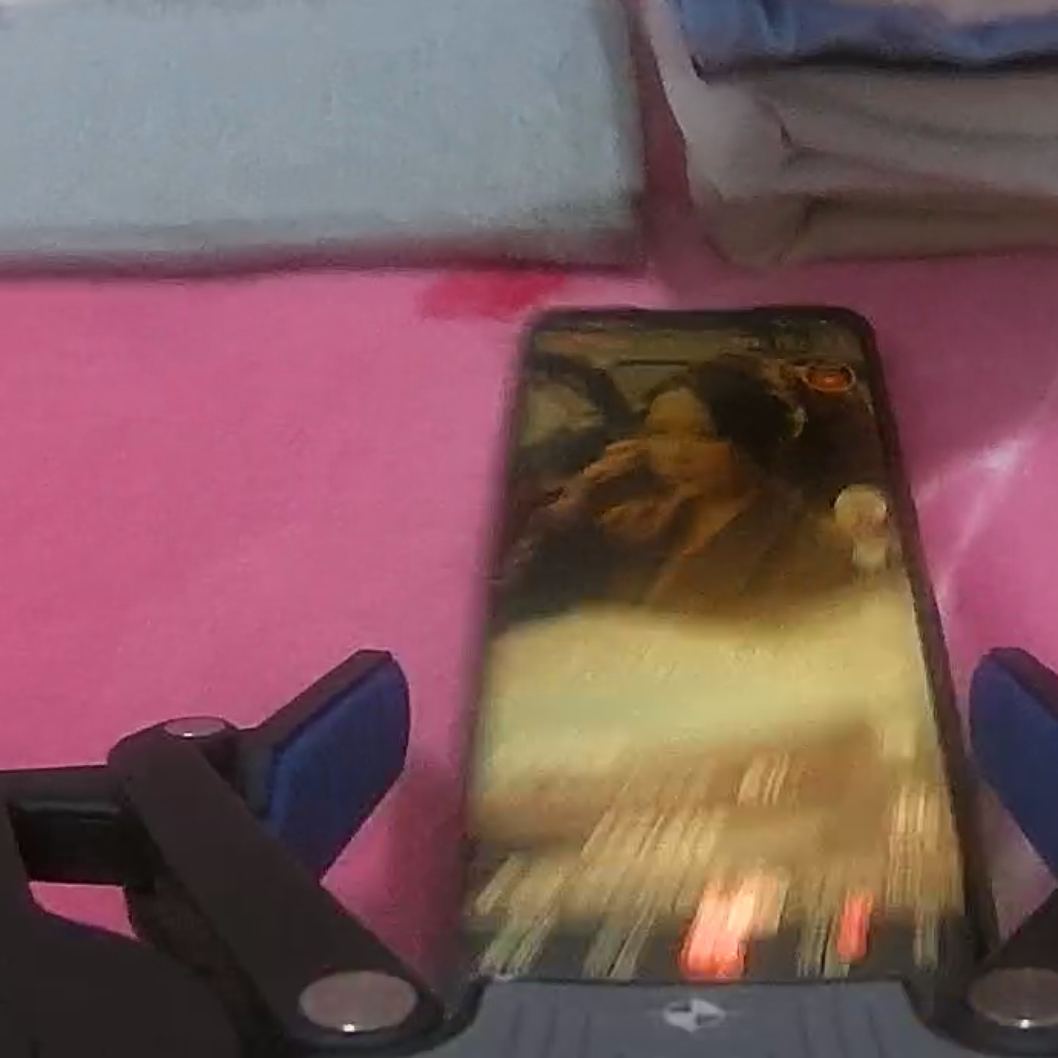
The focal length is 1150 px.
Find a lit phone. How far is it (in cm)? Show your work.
Pixel: (706, 620)
Opposite edges: (481, 649), (940, 643)
Span in pixels = √((940 − 481)² + (649 − 643)²) = 459 px
Actual span ≈ 7.0 cm
Depth = focal length × actual span / span in pixels = 1150 × 7.0 / 459 = 17.5 cm
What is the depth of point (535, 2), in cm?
38.8
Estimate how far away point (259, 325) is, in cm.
24.5
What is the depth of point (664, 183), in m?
0.293
